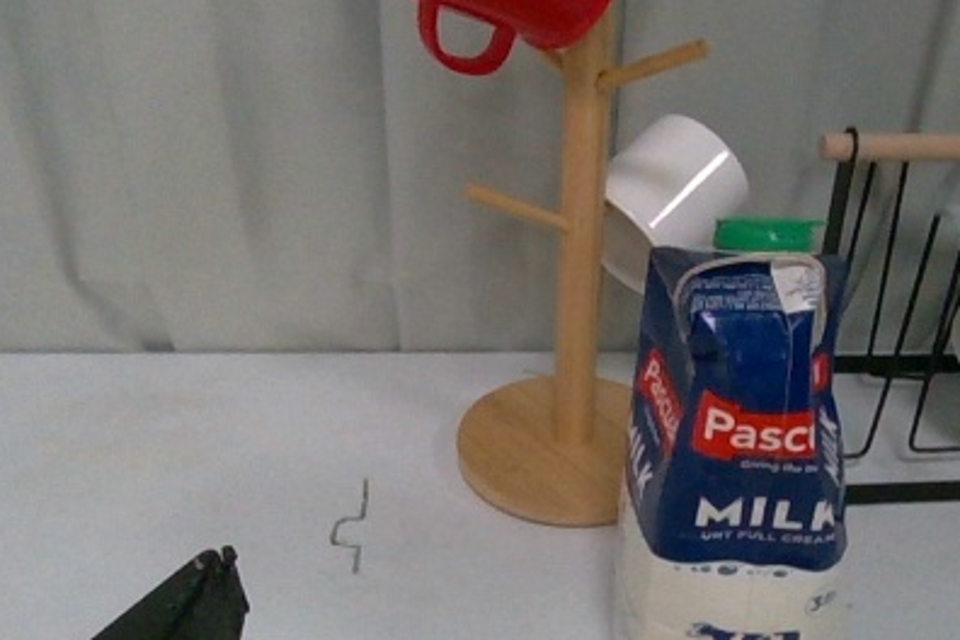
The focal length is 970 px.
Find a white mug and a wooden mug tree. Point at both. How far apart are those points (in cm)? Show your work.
White mug: pixel (680, 178), depth ≈ 46.1 cm
Wooden mug tree: pixel (544, 440), depth ≈ 52.4 cm
Gap across the image ≈ 14.5 cm
Depth gap = 52.4 − 46.1 = 6.3 cm
Straight-line distance = √(gap across the image² + depth gap²) = √(14.5² + 6.3²) = 15.8 cm
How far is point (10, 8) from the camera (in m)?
0.477
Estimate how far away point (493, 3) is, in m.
0.360
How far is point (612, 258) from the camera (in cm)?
49.7
